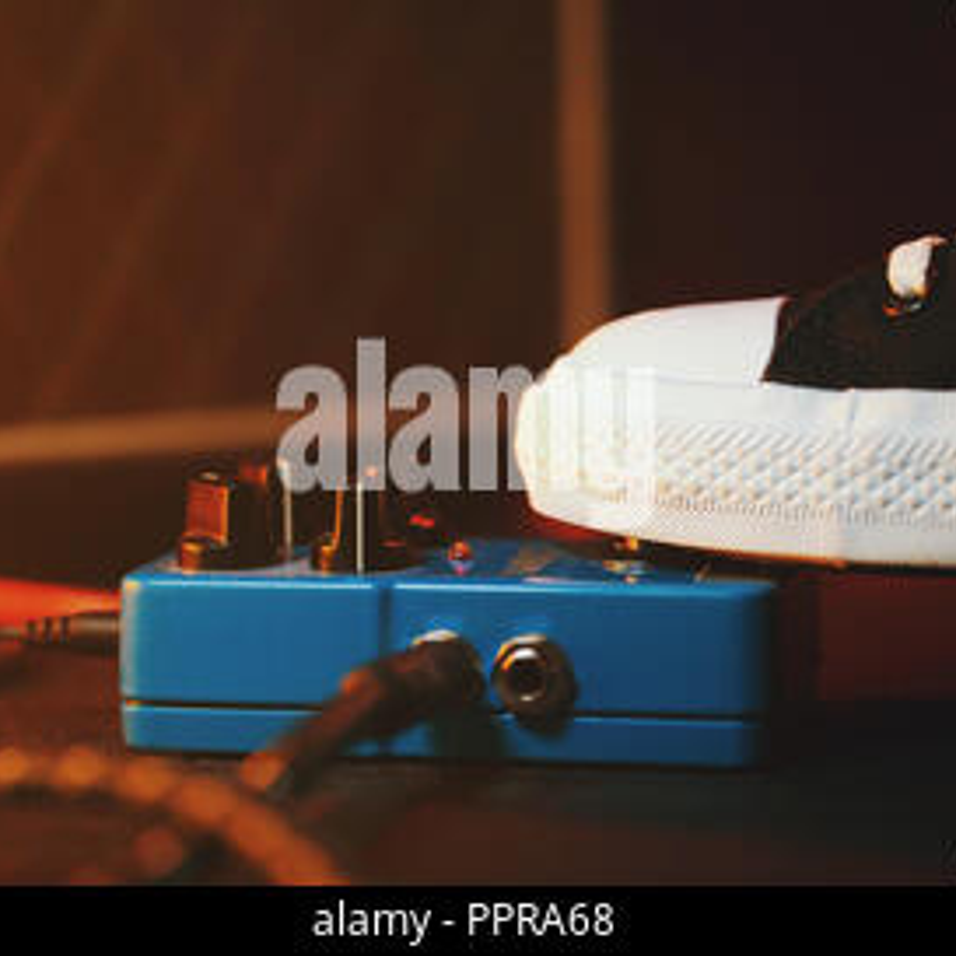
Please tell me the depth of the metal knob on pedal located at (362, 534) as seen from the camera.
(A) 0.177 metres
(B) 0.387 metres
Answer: B
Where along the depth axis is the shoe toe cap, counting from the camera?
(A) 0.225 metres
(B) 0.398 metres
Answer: B
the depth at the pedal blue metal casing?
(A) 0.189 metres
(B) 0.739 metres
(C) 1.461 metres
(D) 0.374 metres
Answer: D
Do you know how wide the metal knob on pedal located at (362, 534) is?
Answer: 0.016 metres
